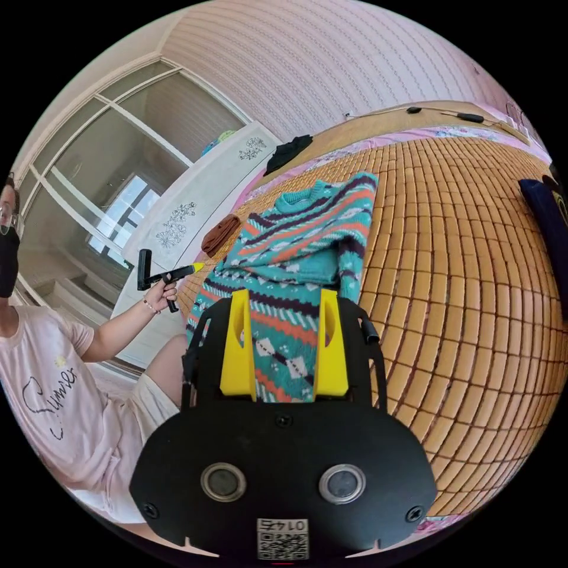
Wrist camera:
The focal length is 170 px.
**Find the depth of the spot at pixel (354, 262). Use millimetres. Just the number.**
209

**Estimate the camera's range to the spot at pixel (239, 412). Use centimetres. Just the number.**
4.5

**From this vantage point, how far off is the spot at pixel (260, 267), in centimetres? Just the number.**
38.9

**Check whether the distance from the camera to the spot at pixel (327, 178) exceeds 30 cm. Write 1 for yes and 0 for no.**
1

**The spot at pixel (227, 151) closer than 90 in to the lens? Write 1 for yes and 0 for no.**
1

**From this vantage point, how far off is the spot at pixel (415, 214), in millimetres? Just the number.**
224

